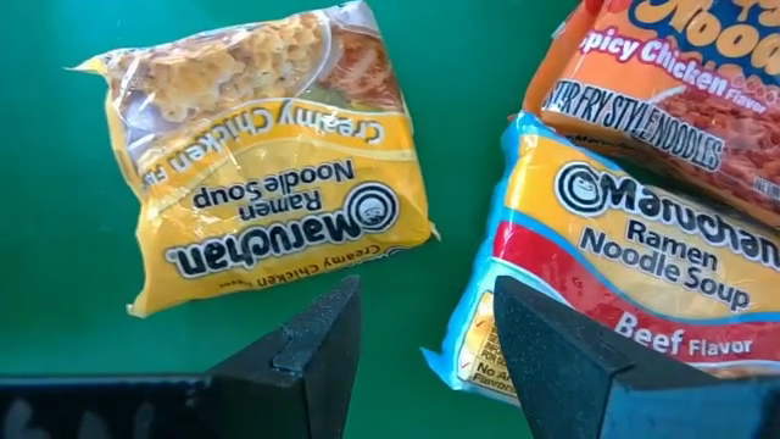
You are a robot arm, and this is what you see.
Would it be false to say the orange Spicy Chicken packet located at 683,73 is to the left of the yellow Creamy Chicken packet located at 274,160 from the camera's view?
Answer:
yes
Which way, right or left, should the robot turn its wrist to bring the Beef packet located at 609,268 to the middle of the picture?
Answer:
right
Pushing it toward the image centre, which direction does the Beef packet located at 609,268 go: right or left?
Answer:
left
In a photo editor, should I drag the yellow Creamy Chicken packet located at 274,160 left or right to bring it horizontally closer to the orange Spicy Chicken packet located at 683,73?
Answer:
right
